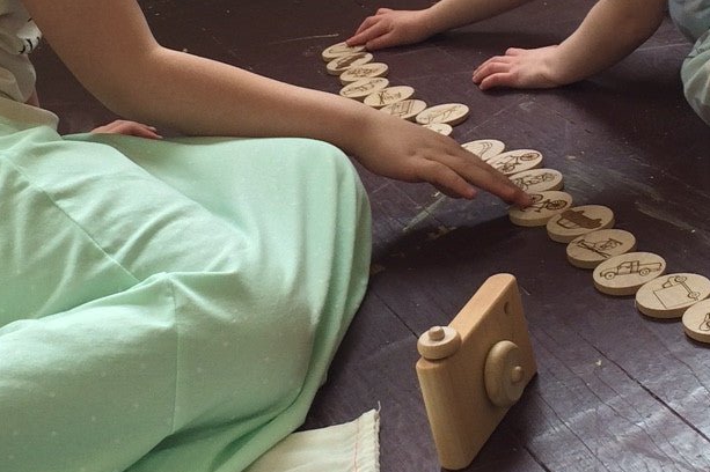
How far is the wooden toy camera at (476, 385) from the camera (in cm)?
109.1
